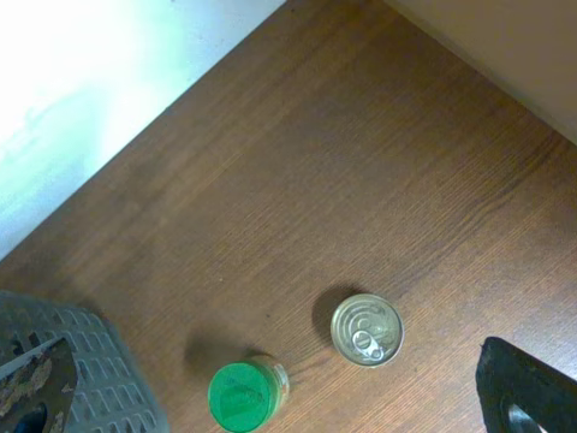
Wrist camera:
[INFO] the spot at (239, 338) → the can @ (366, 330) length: 15.7 centimetres
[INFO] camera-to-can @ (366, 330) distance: 41.8 centimetres
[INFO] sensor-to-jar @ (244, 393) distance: 37.9 centimetres
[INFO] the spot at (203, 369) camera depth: 47.7 centimetres
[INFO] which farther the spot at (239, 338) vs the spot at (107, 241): The spot at (107, 241)
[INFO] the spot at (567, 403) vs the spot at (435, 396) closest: The spot at (567, 403)
